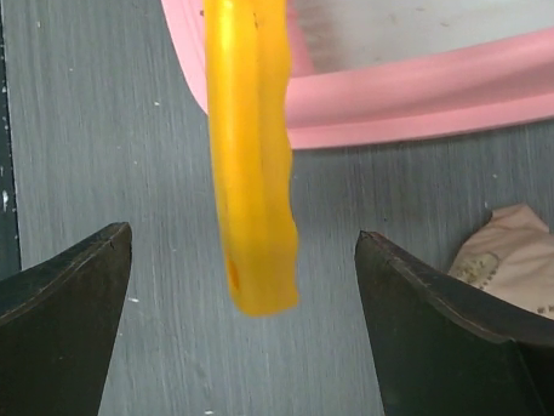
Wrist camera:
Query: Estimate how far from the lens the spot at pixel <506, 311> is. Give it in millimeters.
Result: 88
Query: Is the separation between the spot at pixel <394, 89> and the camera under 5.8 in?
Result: No.
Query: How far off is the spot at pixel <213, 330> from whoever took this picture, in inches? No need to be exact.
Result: 15
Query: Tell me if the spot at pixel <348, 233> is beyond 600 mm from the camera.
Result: No.
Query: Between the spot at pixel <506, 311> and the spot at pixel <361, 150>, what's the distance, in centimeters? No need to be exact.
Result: 28
